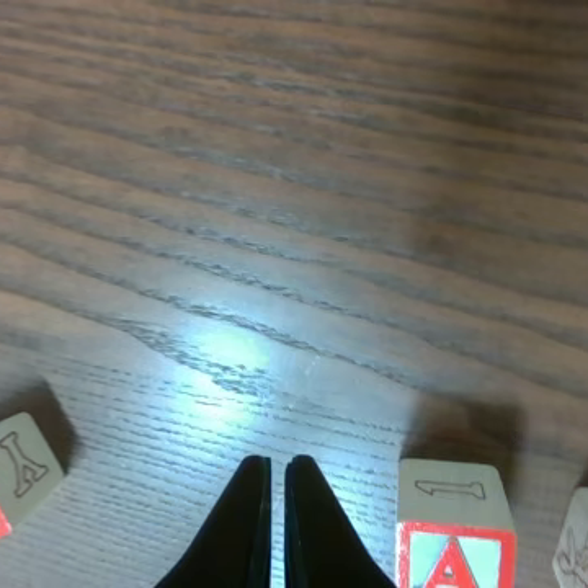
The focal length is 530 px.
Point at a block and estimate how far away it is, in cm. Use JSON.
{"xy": [454, 525], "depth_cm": 13.5}
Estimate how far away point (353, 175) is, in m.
0.15
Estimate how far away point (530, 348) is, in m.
0.15
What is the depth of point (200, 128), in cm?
15.3
